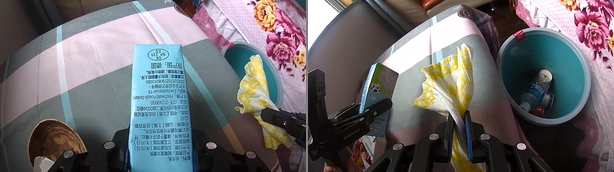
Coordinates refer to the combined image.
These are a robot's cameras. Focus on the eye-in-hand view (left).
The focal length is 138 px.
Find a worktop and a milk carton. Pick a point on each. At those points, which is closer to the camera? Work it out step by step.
Worktop: at (84, 65), depth ≈ 21.6 cm
Milk carton: at (160, 119), depth ≈ 8.1 cm
Depths: 8.1 < 21.6
Closer to the camera: milk carton
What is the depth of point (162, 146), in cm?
7.5
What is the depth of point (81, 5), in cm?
68.9
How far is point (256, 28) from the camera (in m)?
0.383
